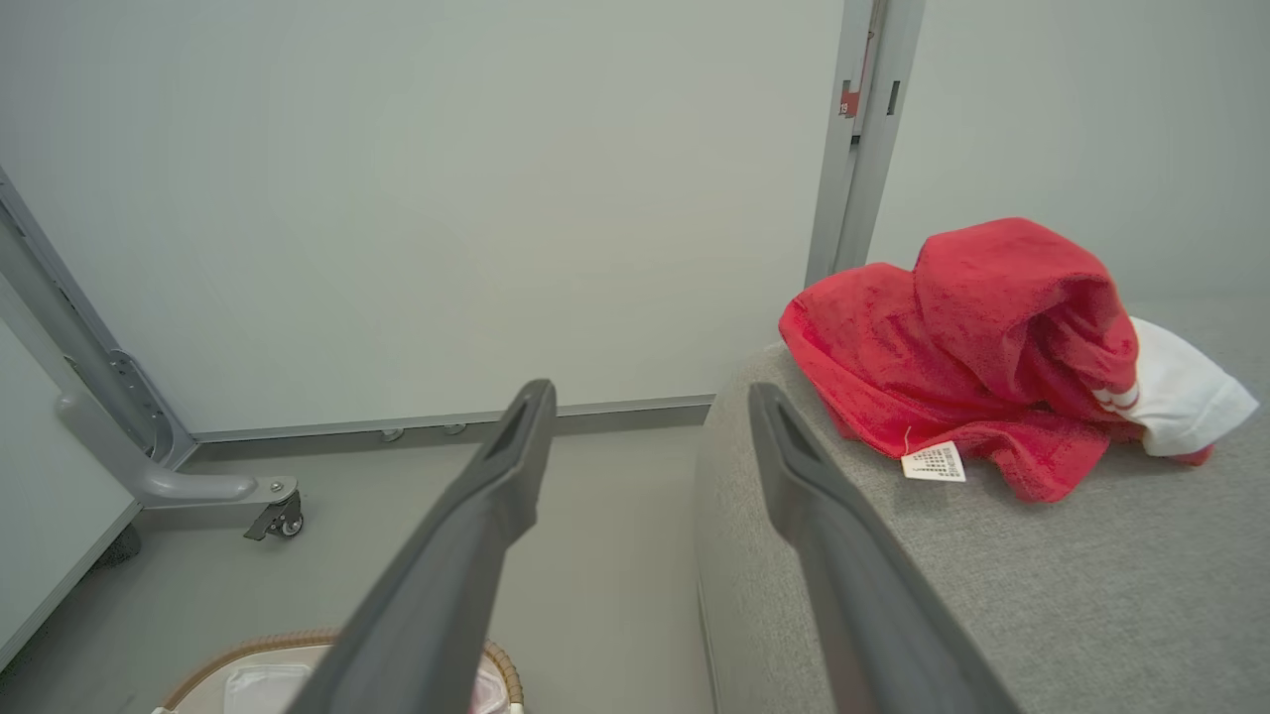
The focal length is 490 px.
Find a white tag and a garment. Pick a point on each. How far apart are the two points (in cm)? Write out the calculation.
White tag: at (933, 464), depth ≈ 23.0 cm
Garment: at (967, 350), depth ≈ 22.4 cm
Gap across the image ≈ 5.6 cm
Depth gap = 23.0 - 22.4 = 0.6 cm
Total distance = sqrt(gap across the image^2 + depth gap^2) = sqrt(5.6^2 + 0.6^2) = 5.6 cm
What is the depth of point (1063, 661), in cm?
17.7
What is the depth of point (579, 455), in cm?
77.2
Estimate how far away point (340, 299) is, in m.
0.64
